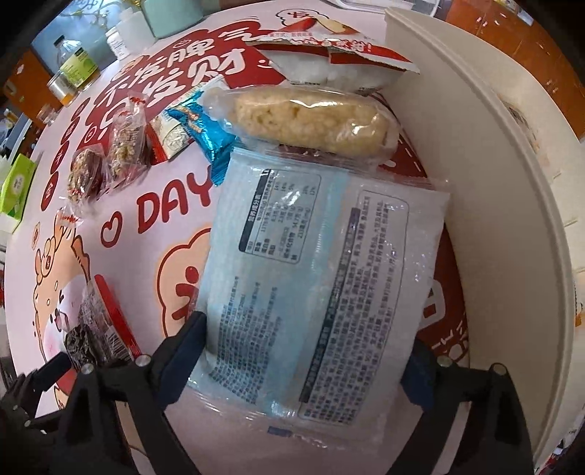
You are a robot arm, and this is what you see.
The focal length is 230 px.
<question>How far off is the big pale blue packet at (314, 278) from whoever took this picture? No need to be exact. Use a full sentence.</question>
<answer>From the lens, the big pale blue packet at (314, 278) is about 9cm away.</answer>
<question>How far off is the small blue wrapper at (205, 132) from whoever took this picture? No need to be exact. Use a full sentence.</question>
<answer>From the lens, the small blue wrapper at (205, 132) is about 12cm away.</answer>
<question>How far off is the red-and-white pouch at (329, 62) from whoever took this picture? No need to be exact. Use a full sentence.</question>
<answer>From the lens, the red-and-white pouch at (329, 62) is about 9cm away.</answer>
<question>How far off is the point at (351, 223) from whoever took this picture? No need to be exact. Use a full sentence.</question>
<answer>From the lens, the point at (351, 223) is about 9cm away.</answer>
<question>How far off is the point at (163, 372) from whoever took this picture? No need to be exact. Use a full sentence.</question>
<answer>From the lens, the point at (163, 372) is about 6cm away.</answer>
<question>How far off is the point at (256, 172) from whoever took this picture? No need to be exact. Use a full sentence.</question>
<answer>From the lens, the point at (256, 172) is about 11cm away.</answer>
